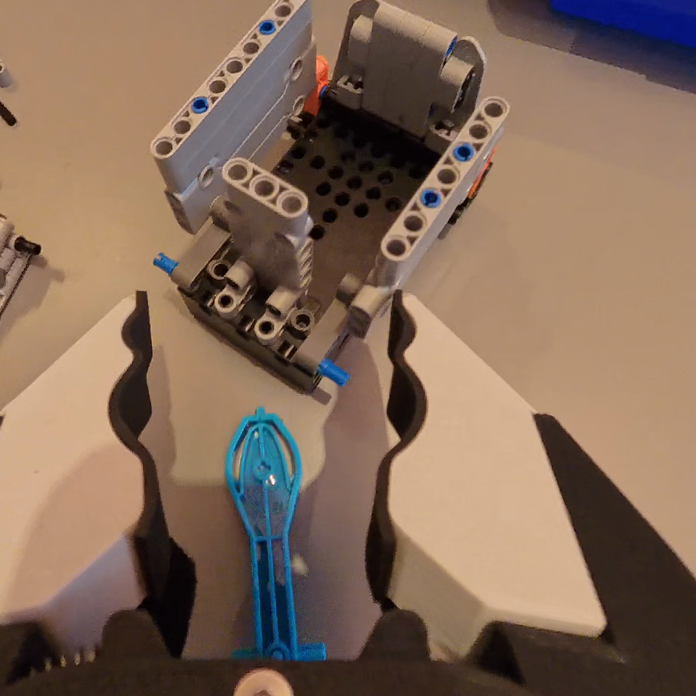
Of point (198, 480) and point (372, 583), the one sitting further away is point (198, 480).
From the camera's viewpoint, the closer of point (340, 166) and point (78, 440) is point (78, 440).
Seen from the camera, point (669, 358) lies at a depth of 21 centimeters.
